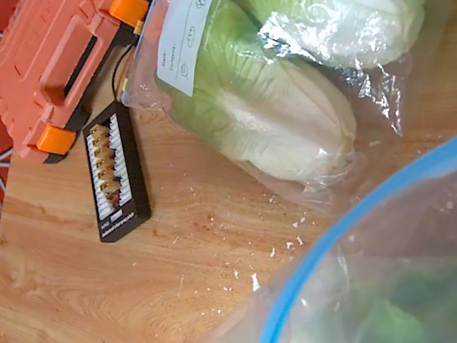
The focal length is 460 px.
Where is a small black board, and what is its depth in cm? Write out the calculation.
Location: (115, 173)
Edges: (106, 109), (127, 233)
Size in pixels = sqrt((127 - 106)^2 + (233 - 109)^2) = 126 px
Physical size: about 14.5 cm
Depth = focal length * physical size / size in pixels = 460 * 14.5 / 126 = 52.9 cm
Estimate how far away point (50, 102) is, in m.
0.568
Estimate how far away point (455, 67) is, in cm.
34.6
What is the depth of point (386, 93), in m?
0.336
